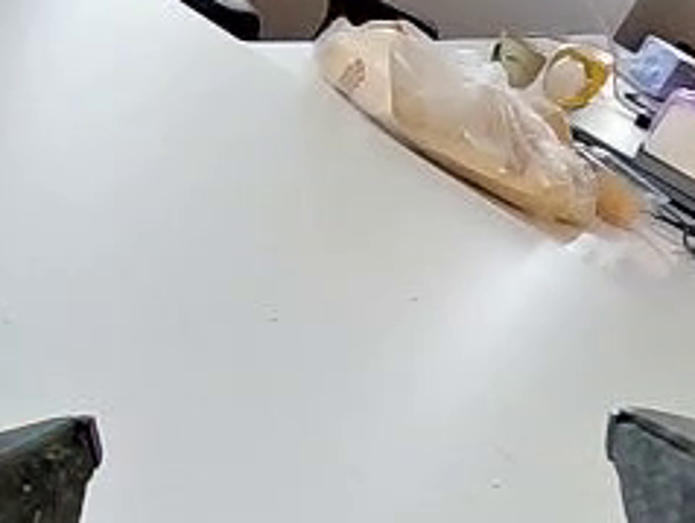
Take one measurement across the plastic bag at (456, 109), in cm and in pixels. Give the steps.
True span ≈ 24.7 cm
Edge pixels: (329, 29), (626, 215)
Apparent span = √((626 - 329)² + (215 - 29)²) = 350 px
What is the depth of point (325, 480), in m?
0.245
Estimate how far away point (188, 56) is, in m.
0.479
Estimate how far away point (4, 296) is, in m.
0.244
